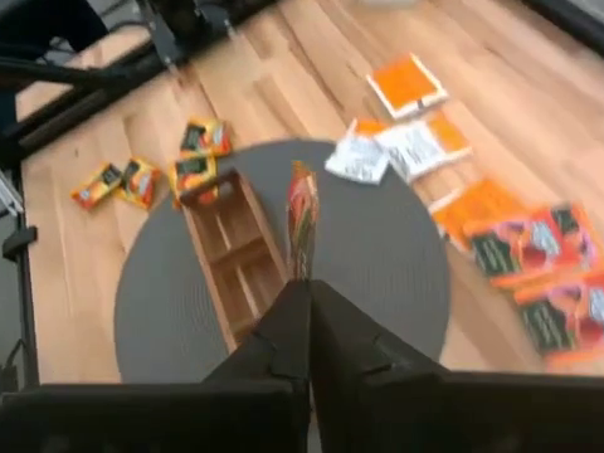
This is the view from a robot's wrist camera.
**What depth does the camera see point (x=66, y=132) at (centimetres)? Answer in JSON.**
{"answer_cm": 65}

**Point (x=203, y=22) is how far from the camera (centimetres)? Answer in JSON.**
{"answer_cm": 61}

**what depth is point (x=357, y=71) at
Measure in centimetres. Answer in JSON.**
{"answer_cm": 53}

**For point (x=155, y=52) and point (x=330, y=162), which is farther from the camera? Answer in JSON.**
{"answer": "point (x=155, y=52)"}

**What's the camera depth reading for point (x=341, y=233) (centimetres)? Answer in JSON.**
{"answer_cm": 44}

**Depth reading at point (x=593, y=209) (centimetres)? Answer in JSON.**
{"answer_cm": 39}

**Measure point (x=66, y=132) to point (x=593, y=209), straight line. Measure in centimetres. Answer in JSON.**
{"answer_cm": 72}

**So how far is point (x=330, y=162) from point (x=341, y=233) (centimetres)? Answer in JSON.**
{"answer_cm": 9}

